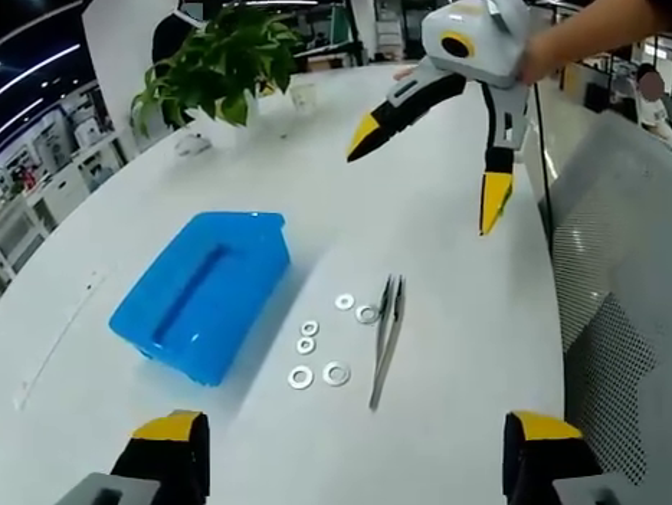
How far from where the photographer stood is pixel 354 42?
1.48 metres

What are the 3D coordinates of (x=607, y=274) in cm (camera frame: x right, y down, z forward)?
(25.1, 1.3, 19.7)

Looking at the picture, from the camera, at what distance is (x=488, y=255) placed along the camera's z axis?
272 millimetres

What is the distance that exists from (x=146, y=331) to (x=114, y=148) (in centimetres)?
347.4

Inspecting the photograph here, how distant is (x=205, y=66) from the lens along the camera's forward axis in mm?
449

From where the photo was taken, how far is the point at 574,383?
0.18m

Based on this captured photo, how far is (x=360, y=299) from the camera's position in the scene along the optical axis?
259 mm

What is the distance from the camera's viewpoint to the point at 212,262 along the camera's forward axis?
1.091ft

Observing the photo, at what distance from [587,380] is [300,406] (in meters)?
0.24

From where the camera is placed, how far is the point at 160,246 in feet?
1.29

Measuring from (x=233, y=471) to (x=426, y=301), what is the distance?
20.2cm

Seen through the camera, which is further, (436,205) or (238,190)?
(238,190)

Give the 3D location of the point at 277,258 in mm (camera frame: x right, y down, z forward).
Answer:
(-56, 5, 286)

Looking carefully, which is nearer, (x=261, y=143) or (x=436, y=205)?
(x=436, y=205)

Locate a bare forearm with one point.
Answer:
(593, 23)

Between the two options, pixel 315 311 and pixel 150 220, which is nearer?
pixel 315 311

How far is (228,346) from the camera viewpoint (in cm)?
22.4

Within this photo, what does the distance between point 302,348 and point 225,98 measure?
0.53m
